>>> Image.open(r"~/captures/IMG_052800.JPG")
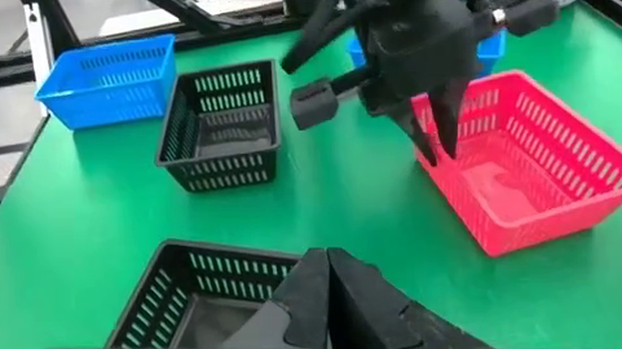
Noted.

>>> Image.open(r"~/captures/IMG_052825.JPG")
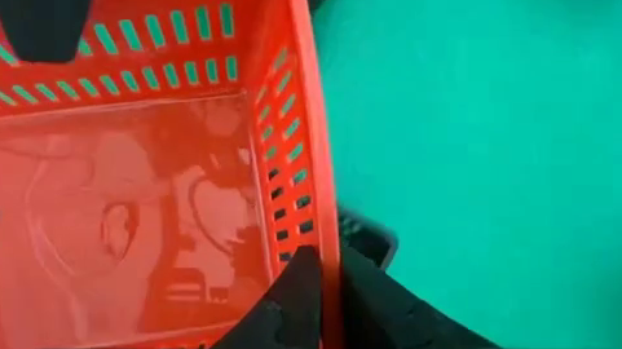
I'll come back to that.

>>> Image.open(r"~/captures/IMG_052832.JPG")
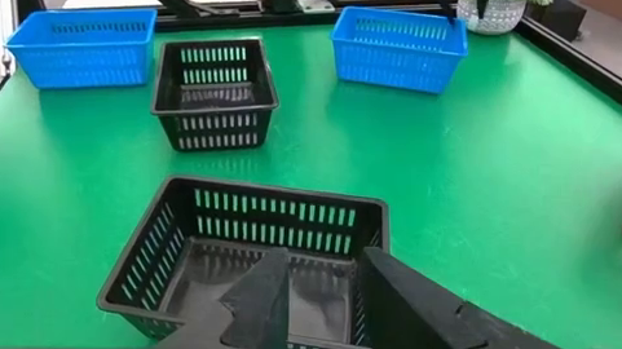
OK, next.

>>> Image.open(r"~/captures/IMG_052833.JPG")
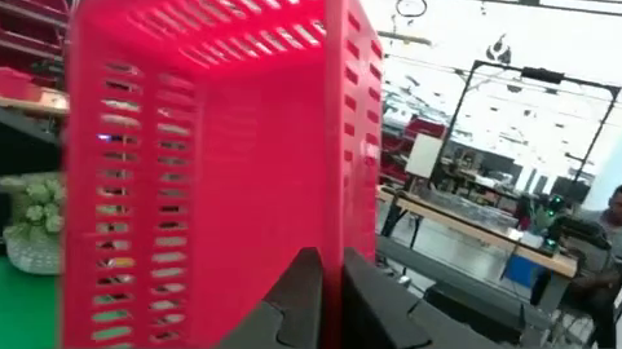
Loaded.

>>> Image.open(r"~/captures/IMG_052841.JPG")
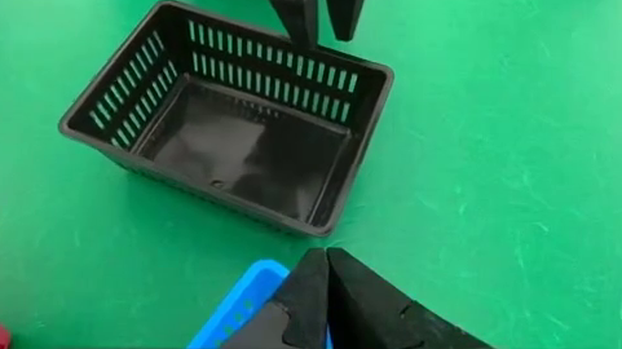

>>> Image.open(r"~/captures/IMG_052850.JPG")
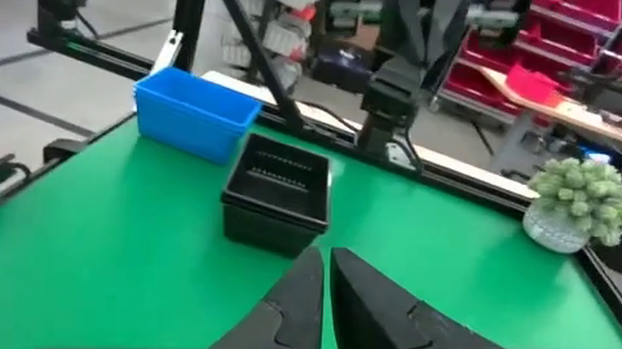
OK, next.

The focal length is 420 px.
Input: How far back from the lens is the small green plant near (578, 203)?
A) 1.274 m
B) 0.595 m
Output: B
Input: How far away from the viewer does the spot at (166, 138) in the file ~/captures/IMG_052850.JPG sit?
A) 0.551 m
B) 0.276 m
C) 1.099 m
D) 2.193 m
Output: A
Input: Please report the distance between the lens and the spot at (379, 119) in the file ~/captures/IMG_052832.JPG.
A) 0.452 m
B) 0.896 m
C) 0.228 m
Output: A
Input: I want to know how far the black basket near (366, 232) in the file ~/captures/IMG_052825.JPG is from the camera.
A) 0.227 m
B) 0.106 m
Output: A
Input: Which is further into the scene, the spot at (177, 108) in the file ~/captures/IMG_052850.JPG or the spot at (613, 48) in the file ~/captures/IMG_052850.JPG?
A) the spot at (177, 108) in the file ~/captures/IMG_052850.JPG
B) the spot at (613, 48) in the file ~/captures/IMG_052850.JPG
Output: B
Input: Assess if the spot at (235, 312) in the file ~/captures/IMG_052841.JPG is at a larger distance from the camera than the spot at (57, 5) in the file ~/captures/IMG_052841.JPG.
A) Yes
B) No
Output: B
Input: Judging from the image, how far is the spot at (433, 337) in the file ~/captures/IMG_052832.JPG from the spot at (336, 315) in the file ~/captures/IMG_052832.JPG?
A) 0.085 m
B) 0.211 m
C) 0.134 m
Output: B
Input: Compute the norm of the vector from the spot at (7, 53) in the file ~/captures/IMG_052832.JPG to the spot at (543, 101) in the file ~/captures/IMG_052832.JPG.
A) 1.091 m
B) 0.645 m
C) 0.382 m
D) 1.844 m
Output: B
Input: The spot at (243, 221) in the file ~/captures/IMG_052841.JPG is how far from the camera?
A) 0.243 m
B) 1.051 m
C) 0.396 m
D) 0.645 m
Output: A
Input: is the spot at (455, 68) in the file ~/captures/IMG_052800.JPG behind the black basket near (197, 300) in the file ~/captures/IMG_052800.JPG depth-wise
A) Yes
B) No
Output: B
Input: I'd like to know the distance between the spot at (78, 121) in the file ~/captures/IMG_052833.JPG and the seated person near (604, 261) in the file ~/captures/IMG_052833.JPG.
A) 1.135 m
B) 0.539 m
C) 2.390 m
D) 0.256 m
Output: C
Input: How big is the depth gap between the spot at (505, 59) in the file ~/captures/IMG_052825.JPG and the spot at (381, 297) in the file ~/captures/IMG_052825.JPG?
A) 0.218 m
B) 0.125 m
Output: A
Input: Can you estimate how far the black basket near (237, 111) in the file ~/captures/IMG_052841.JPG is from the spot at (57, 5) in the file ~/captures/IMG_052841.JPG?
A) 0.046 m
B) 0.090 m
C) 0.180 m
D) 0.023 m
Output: C
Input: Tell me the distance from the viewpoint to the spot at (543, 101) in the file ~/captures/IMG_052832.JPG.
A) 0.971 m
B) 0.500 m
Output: B
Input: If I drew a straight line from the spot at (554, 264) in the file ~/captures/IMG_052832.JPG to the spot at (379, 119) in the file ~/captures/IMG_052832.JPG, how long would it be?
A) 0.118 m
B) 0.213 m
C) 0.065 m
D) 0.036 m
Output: B
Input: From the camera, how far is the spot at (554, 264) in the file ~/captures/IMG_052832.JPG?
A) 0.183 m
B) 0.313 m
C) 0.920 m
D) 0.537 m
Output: B
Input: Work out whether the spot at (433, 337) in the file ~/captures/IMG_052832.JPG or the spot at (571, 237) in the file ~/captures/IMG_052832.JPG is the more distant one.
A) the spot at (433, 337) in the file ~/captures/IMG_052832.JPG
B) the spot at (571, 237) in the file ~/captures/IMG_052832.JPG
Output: B
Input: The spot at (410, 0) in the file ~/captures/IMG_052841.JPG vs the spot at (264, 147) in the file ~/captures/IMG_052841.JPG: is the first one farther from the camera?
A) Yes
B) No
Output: A
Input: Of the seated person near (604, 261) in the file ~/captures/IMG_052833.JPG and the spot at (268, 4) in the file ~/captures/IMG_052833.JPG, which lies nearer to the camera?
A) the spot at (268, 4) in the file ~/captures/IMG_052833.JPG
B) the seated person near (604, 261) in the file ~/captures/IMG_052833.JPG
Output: A
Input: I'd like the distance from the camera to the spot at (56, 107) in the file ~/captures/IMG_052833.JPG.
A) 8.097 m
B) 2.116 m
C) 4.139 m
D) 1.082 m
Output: B
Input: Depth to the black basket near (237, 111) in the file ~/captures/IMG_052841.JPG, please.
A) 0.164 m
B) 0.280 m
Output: B
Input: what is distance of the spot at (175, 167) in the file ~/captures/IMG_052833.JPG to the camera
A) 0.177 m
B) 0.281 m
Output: A
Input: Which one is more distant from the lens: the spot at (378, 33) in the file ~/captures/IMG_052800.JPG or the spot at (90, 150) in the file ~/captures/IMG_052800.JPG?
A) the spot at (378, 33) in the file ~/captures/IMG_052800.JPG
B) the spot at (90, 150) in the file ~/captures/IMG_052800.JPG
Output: B
